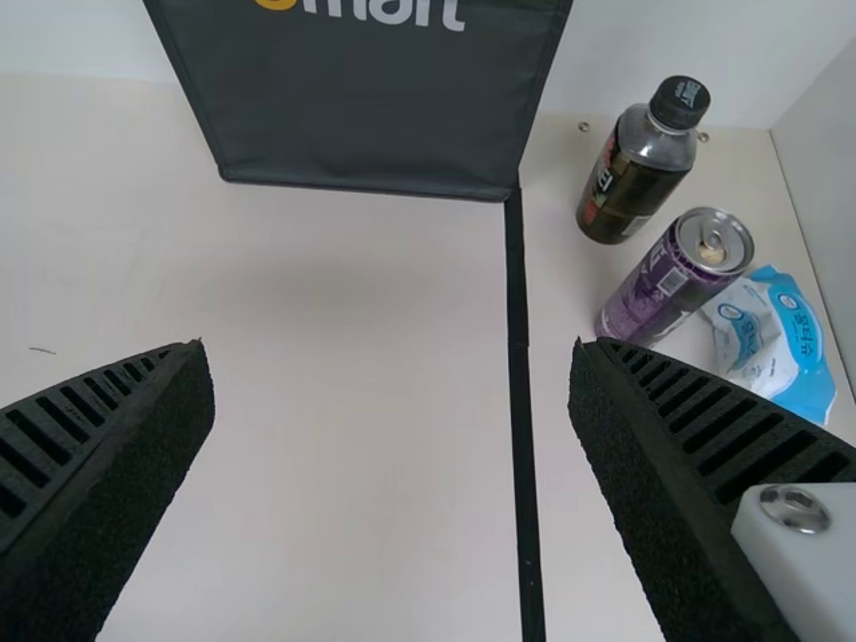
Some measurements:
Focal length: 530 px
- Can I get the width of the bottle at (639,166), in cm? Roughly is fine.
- 7 centimetres.
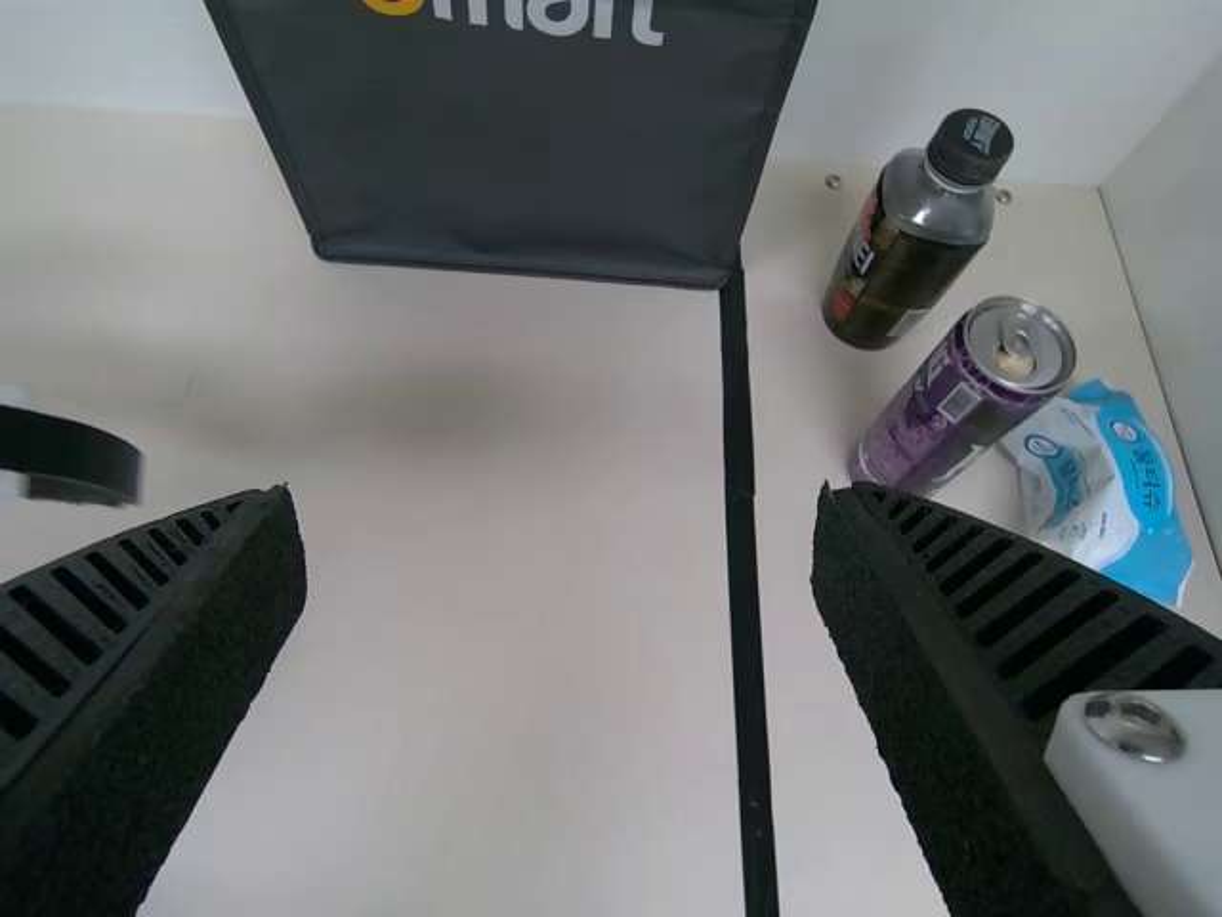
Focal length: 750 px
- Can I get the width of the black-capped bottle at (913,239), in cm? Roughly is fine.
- 7 centimetres.
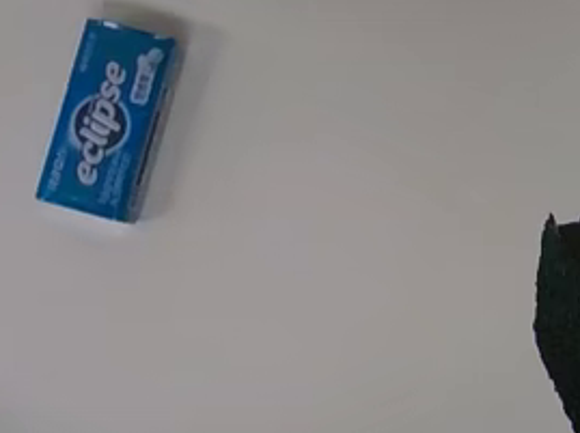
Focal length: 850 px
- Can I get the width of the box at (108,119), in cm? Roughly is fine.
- 4 centimetres.
